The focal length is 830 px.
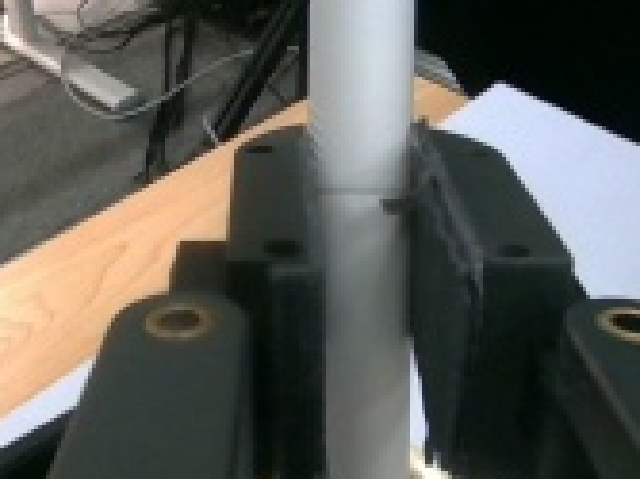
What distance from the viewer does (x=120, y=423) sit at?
0.07 metres

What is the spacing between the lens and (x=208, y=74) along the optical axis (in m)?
1.79

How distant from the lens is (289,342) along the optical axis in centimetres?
8.4

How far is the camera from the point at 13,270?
43.1 cm

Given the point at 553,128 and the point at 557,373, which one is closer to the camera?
the point at 557,373

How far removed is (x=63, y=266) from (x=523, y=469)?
0.38 m

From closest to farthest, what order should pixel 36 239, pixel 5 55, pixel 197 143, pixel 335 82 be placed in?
pixel 335 82 < pixel 36 239 < pixel 197 143 < pixel 5 55

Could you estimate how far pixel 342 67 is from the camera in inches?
3.97

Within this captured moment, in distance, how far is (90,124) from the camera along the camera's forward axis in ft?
5.37

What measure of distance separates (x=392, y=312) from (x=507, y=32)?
134.6 cm

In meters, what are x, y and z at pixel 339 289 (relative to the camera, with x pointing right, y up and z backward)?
(0.002, -0.006, -0.103)

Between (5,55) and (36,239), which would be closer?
(36,239)

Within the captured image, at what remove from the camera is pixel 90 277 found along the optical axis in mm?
430

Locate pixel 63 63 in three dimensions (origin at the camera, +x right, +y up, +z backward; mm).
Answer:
(-533, 364, -1733)

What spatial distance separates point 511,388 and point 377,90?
39mm

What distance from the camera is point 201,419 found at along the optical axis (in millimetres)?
67

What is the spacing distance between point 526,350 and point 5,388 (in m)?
0.33
